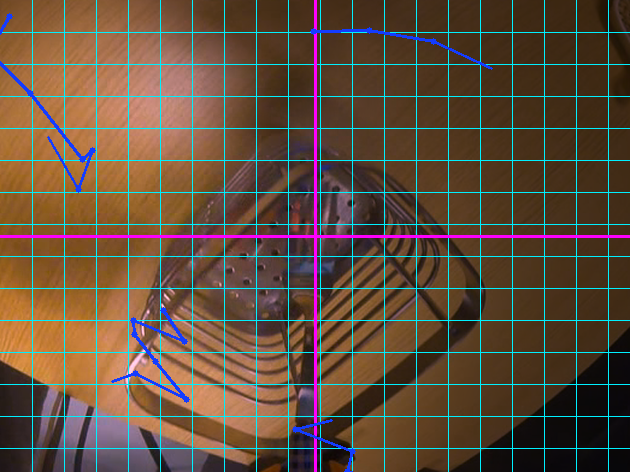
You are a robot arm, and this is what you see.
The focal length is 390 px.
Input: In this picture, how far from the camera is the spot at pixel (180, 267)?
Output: ~196 millimeters
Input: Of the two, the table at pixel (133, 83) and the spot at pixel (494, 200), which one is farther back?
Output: The spot at pixel (494, 200)
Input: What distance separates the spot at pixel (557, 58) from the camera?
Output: ~192 millimeters
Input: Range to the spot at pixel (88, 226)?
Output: ~186 millimeters
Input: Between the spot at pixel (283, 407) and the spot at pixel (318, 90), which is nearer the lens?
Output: The spot at pixel (318, 90)
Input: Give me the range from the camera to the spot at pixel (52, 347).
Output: ~205 millimeters
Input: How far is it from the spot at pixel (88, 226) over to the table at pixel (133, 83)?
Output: ~88 millimeters
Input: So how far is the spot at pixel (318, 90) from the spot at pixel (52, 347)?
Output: ~234 millimeters
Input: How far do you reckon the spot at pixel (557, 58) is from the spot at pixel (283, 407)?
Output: ~336 millimeters
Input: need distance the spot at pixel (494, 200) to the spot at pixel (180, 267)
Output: ~185 millimeters
